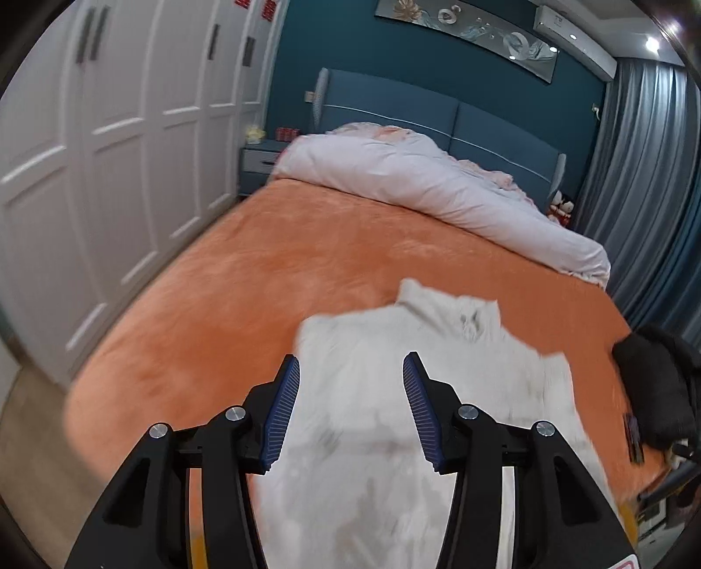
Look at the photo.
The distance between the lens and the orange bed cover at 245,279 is 49.3 cm.
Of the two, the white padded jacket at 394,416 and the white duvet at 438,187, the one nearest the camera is the white padded jacket.
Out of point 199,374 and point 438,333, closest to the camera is point 199,374.
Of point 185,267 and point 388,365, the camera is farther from point 185,267.
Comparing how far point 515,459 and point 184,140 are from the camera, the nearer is point 515,459.
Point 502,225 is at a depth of 90.5 cm.
